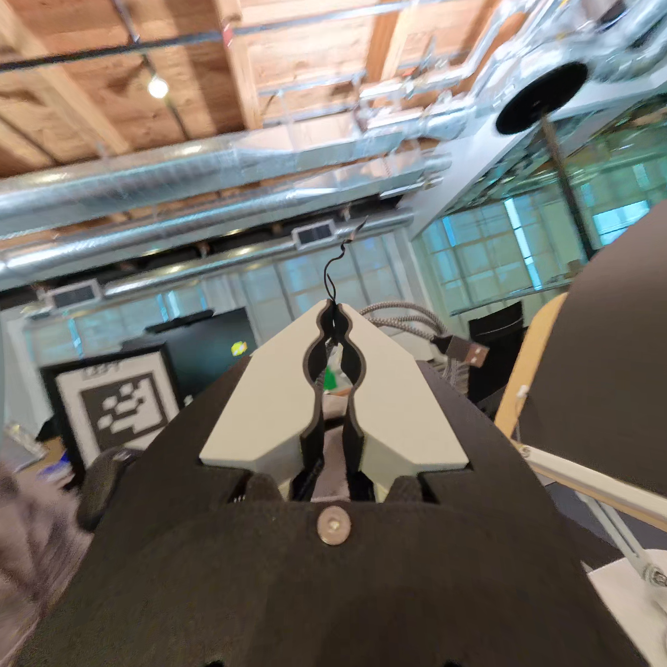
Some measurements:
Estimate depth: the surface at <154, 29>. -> 1917 mm
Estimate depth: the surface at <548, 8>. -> 1989 mm
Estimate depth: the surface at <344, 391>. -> 2067 mm
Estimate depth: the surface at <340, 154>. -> 2828 mm
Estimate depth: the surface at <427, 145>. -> 3882 mm
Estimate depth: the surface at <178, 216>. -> 3094 mm
